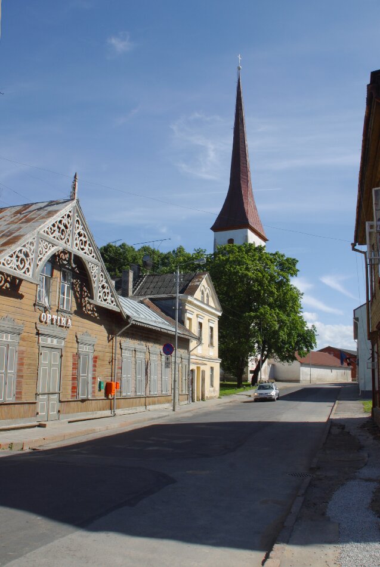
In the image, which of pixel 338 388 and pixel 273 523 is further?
pixel 338 388

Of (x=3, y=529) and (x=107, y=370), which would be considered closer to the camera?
(x=3, y=529)

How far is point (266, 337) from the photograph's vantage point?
48094 millimetres

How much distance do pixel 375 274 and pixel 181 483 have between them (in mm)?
10886

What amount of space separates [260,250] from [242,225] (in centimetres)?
2024

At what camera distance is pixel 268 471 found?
9656 mm

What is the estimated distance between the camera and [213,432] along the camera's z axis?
15.9 m

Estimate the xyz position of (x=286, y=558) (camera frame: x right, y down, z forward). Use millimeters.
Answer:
(943, 2682, 4926)

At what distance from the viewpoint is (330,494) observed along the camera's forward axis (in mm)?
7672

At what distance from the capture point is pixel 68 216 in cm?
1767

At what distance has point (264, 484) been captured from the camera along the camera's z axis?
8.45 metres

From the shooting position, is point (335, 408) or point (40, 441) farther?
point (335, 408)

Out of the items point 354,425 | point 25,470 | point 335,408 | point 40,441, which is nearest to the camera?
point 25,470

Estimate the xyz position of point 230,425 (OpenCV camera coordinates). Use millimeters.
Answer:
(1445, 5067, 17969)

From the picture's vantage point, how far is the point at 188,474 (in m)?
9.05

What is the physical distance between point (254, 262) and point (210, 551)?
45.6 meters

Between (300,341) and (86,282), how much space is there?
3695cm

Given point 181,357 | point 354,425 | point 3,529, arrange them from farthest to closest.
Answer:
1. point 181,357
2. point 354,425
3. point 3,529

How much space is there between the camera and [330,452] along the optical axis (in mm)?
12008

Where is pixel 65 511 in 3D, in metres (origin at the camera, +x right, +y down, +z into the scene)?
(-1.56, 2.86, 6.33)

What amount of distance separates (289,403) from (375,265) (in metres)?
18.6

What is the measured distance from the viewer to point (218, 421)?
1973cm

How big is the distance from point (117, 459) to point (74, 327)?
8935 mm
